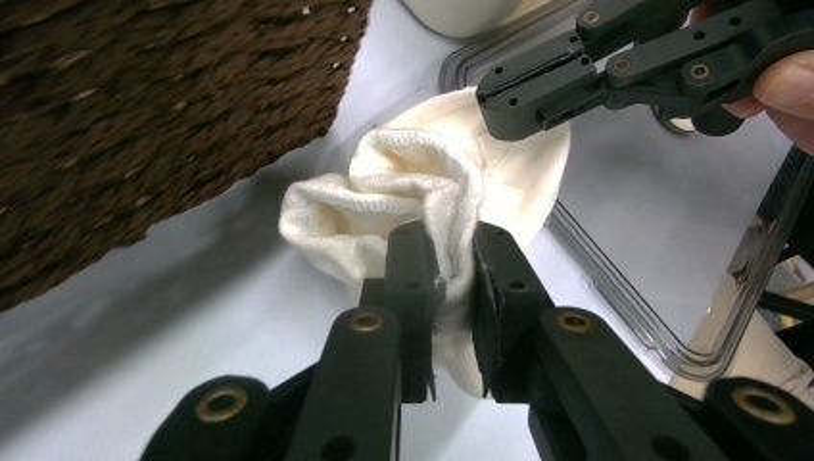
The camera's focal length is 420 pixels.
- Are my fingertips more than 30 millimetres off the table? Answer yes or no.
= Yes.
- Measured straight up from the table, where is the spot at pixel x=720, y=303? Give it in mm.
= 0
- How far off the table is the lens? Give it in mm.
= 147
